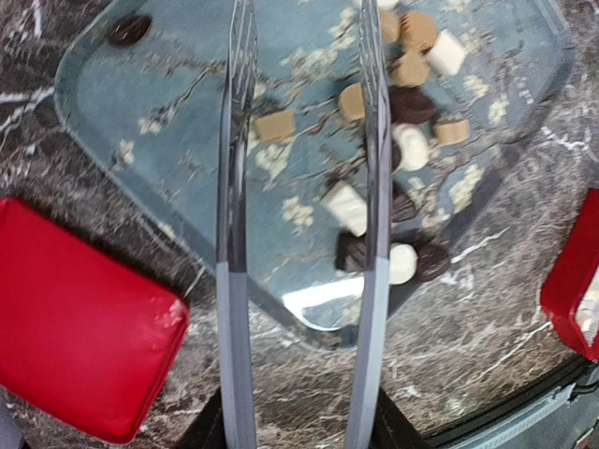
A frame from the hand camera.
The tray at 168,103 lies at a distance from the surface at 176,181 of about 5.3 cm.
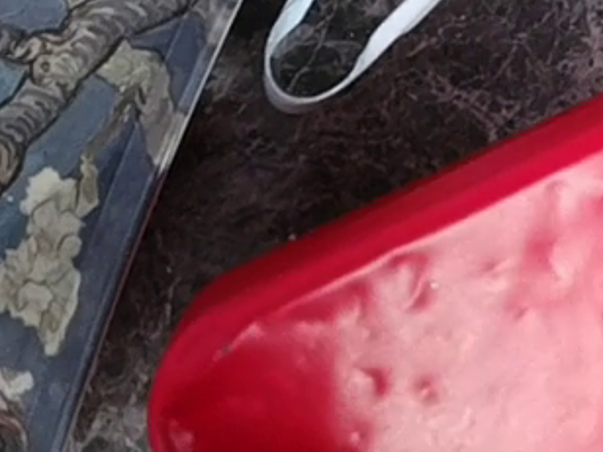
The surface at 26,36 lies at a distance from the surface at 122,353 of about 8.3 cm.
